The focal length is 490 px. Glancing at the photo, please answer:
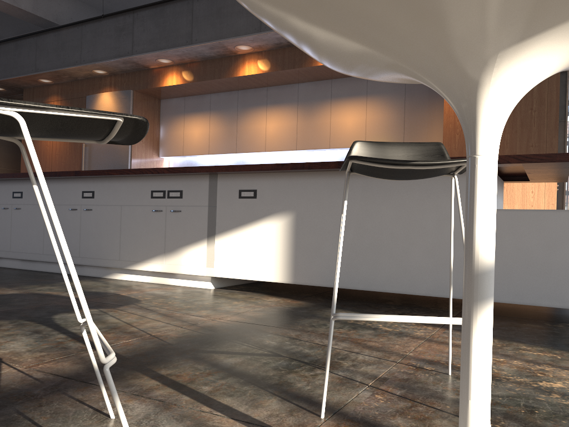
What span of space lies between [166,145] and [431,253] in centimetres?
556

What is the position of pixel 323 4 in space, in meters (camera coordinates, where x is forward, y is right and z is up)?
(0.76, 0.03, 0.34)

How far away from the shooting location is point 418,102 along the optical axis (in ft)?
19.1

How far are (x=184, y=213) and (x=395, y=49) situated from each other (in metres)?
3.38

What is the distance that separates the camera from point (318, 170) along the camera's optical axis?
11.2 feet

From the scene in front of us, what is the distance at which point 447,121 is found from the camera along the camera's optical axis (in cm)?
513

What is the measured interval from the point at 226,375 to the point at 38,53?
751 cm

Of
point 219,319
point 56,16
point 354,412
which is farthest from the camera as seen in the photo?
point 56,16

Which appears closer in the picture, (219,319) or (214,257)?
(219,319)

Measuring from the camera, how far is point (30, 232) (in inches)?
192

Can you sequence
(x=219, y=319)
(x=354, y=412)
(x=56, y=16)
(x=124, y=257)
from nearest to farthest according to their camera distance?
(x=354, y=412) → (x=219, y=319) → (x=124, y=257) → (x=56, y=16)

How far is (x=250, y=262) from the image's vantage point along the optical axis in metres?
3.70

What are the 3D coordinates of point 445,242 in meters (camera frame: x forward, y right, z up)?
(3.05, 0.87, -0.11)

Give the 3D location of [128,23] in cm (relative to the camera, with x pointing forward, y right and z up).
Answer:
(658, -237, 268)

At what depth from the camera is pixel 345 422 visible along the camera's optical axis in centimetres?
131

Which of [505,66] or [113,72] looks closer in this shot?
[505,66]

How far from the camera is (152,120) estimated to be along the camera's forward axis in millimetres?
7525

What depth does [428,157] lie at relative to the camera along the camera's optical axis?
170cm

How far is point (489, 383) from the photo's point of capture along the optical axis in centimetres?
84

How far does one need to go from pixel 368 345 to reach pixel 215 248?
77.2 inches

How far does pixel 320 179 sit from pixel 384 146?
173cm

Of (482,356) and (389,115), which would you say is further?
(389,115)

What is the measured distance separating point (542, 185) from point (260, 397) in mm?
4118
